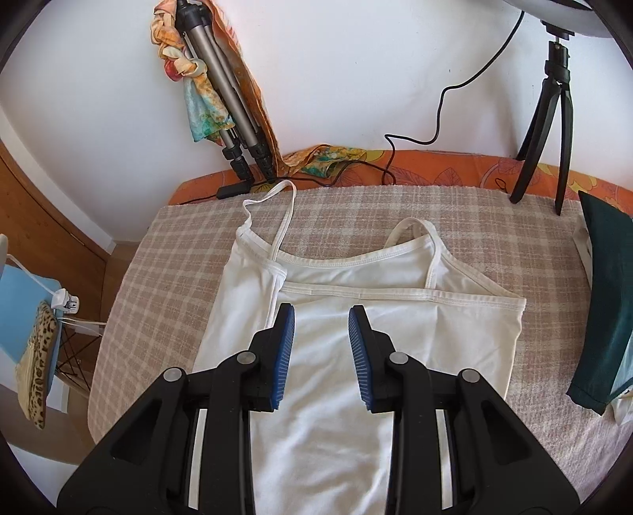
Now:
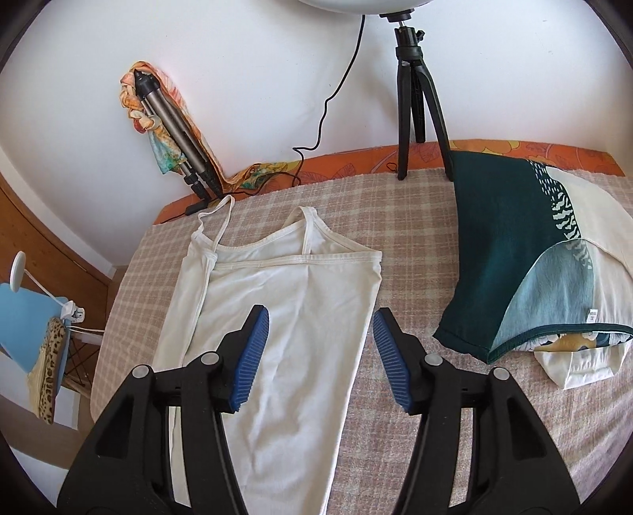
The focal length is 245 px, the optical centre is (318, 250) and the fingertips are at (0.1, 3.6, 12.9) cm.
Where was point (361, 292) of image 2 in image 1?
[500, 346]
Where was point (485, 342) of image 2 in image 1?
[605, 398]
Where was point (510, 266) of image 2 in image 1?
[625, 325]
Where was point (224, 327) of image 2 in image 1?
[309, 382]
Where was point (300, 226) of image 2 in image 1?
[418, 247]
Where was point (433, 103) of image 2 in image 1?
[568, 132]
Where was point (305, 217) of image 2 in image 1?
[430, 236]
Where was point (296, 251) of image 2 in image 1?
[414, 282]
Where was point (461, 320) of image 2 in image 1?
[592, 378]
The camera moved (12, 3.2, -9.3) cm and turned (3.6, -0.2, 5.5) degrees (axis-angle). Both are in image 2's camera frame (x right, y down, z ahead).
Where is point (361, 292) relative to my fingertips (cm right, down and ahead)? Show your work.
Match in image 1: (500, 346)
Lens distortion: too large to triangulate
Depth: about 24.6 cm
Right of the camera: about 4.5 cm
Down from the camera: about 4.4 cm
Offset = (right, down, depth) - fingertips = (4.5, 4.4, 24.6) - (0.1, 3.6, 12.9) = (4.4, 0.8, 11.7) cm
Between the fingers? no
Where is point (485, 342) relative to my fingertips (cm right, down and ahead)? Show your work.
Match in image 1: (605, 398)
Lens distortion: too large to triangulate
Depth: about 14.3 cm
Right of the camera: about 12.6 cm
Down from the camera: about 7.0 cm
Offset = (right, down, depth) - fingertips = (12.6, 7.0, 14.3) - (0.1, 3.6, 12.9) = (12.5, 3.4, 1.4) cm
Between the fingers? no
